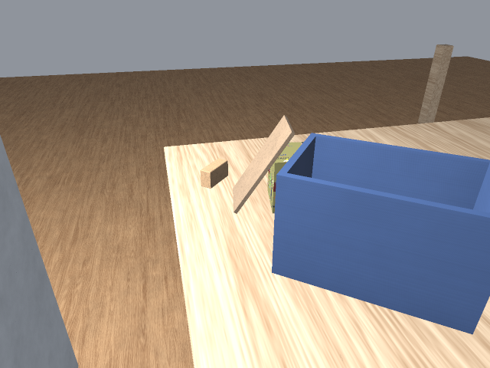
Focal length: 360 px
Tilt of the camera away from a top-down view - 62 deg
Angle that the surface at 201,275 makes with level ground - 0 deg
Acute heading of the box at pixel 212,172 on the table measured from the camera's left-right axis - 61 deg
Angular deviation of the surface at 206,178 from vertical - 0 deg
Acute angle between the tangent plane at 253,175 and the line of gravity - 32 deg
